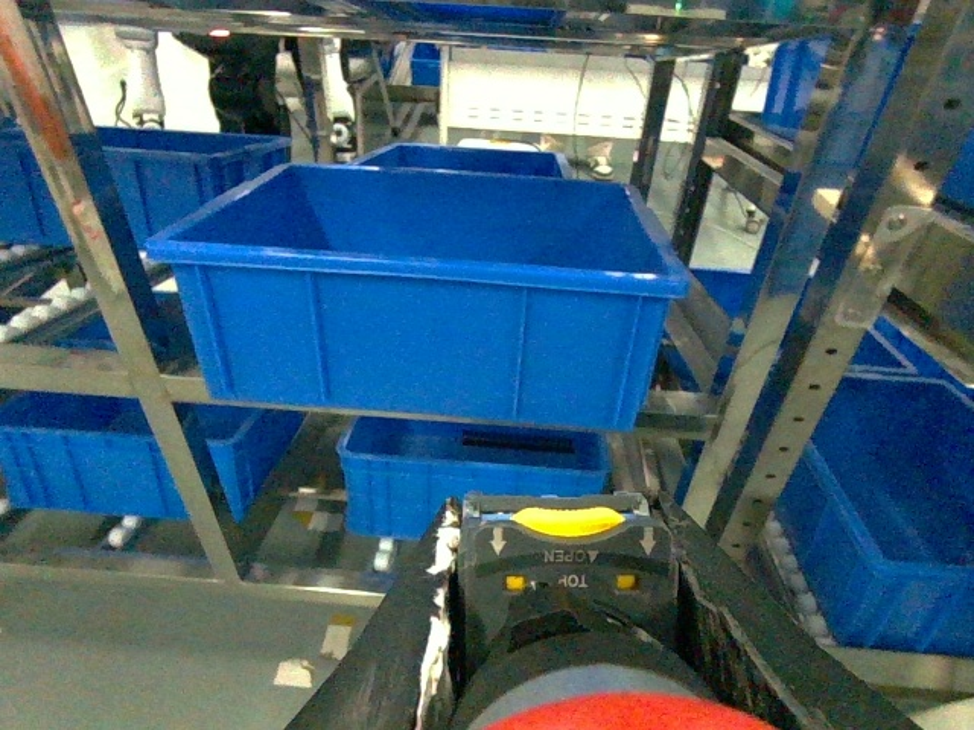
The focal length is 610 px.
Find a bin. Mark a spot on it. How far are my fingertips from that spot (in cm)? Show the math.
Where the fingertips would meet: pixel (553, 517), depth ≈ 10.0 cm
Bin: pixel (419, 312), depth ≈ 54.9 cm
Forward = object depth - fingertip depth = 54.9 - 10.0 = 44.9 cm
Right of the fingertips ≈ -8.1 cm
Down from the fingertips ≈ -8.3 cm
Straight-line distance = sqrt(forward^2 + right^2 + down^2) = sqrt(44.9^2 + (-8.1)^2 + (-8.3)^2) = 46.4 cm
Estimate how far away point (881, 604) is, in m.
0.765
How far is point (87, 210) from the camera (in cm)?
56.2
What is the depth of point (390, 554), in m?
1.015
